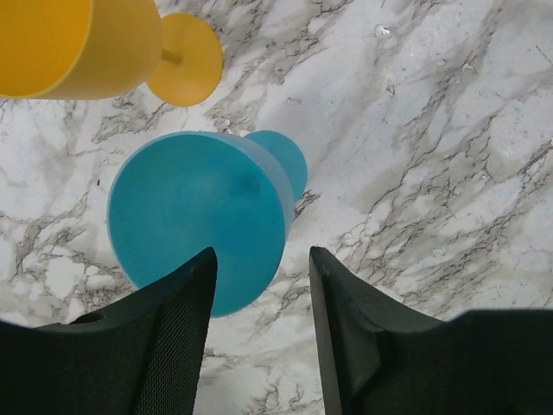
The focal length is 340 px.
Input: Tell which is farther away: the point at (102, 61) or the point at (75, 308). Format: JSON
Output: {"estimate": "point at (75, 308)"}
Input: Could you figure out which of the point at (50, 167) and the point at (198, 347) is farther away? Format: JSON
Output: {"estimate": "point at (50, 167)"}
Input: The point at (438, 52) and the point at (525, 292): distance (cm)? Format: JSON
Output: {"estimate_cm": 21.8}
Input: How far from the camera would you say the point at (525, 292) is (cm)? Format: JSON
Output: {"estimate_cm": 29.4}
Input: So how far away from us is the point at (438, 52) in this picture (cm)? Format: JSON
Output: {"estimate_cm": 25.8}
Input: What's the depth to the point at (160, 328) (cm)? Format: JSON
Output: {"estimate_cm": 7.6}
